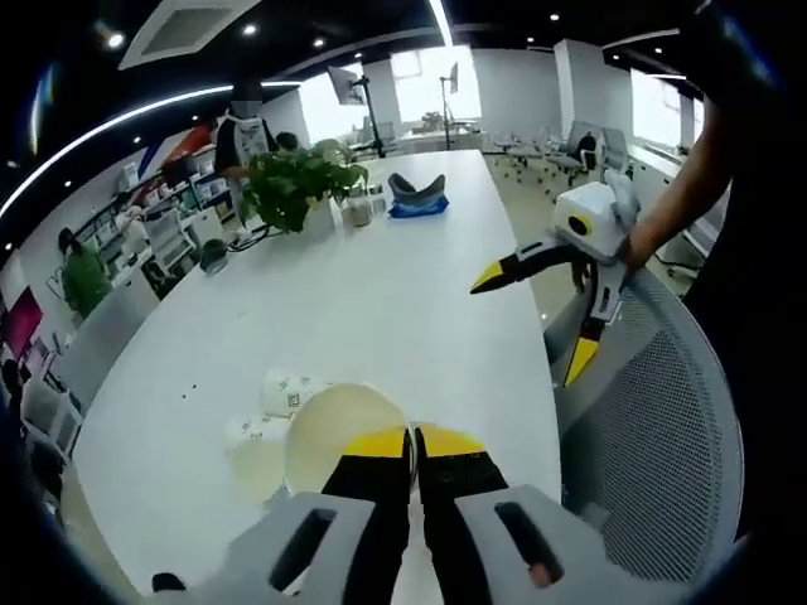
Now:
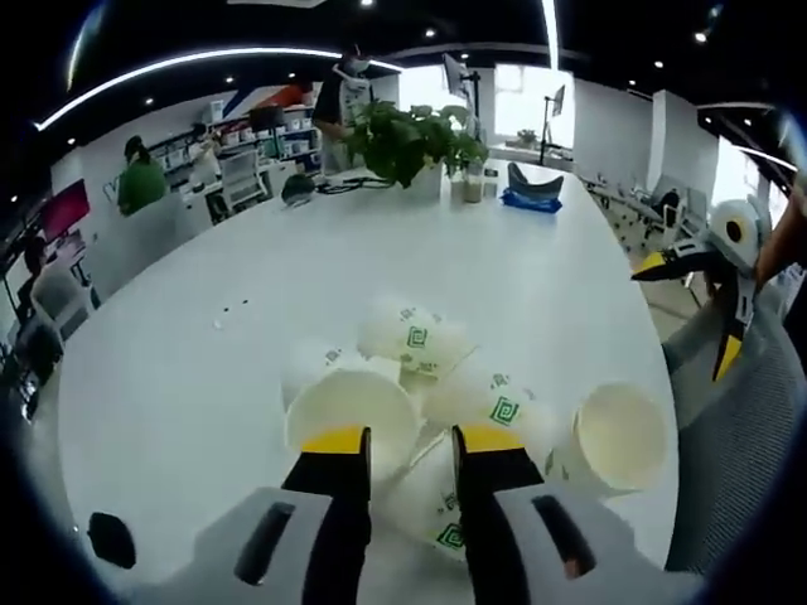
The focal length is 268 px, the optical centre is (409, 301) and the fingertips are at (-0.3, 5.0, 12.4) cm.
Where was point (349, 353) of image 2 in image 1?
[256, 421]
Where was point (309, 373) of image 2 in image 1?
[237, 441]
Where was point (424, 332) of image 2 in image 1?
[297, 395]
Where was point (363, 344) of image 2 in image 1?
[266, 411]
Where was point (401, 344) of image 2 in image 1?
[285, 407]
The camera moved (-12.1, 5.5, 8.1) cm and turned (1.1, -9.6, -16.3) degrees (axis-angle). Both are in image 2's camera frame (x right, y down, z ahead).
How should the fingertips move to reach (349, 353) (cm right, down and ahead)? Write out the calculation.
Match in image 1: (256, 421)
Lens distortion: too large to triangulate
Depth by eye ≈ 20.0 cm
Right of the camera ≈ -4.6 cm
Down from the camera ≈ 4.0 cm
From the fingertips = (right, down, depth) - fingertips = (-4.6, 4.0, 20.0) - (-0.3, 5.0, 12.4) = (-4.3, -1.0, 7.6) cm
Between the fingers? no
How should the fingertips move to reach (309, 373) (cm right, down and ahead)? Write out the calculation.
Match in image 1: (237, 441)
Lens distortion: too large to triangulate
Depth by eye ≈ 17.7 cm
Right of the camera ≈ -7.2 cm
Down from the camera ≈ 5.1 cm
From the fingertips = (right, down, depth) - fingertips = (-7.2, 5.1, 17.7) - (-0.3, 5.0, 12.4) = (-6.9, 0.1, 5.3) cm
Between the fingers? no
